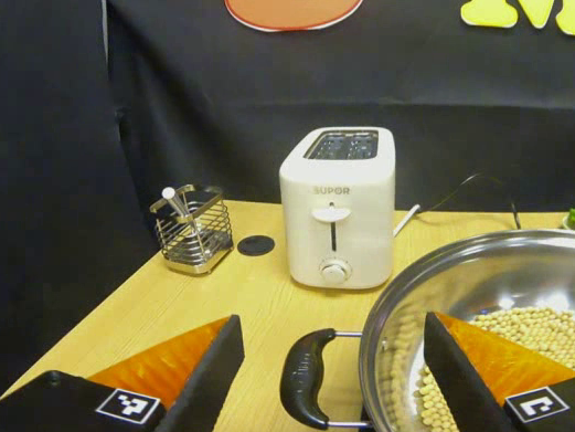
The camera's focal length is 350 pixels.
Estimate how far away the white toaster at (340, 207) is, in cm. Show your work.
Real size ~ 11.2 cm
Edge pixels: (283, 207), (394, 207)
Apparent size = 394 - 283 = 111 px
Depth = focal length * real size / apparent size = 350 * 11.2 / 111 = 35.3 cm
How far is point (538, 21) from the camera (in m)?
0.55
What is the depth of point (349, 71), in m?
0.61
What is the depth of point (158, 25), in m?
0.57
